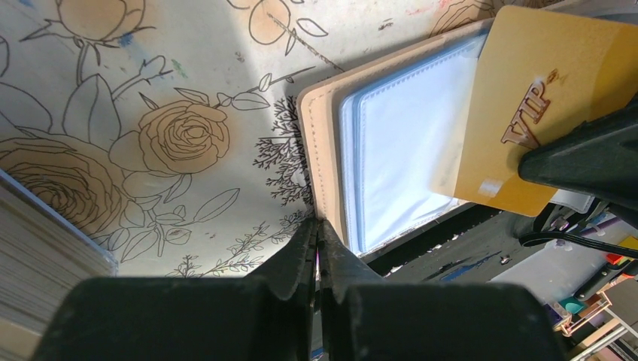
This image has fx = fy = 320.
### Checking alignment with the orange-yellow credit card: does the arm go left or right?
Right.

